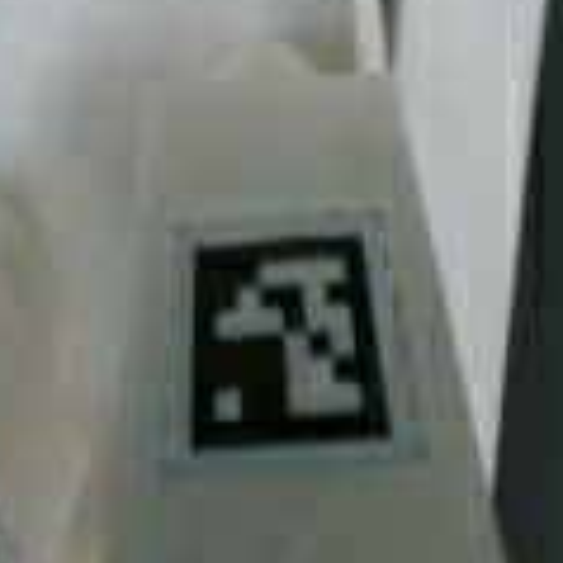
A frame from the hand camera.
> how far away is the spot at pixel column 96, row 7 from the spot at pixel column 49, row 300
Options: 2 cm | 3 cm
3 cm
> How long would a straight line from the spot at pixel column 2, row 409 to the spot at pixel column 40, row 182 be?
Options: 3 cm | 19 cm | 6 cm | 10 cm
3 cm
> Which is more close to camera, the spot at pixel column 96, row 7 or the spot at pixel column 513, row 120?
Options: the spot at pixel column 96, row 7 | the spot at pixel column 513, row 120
the spot at pixel column 513, row 120
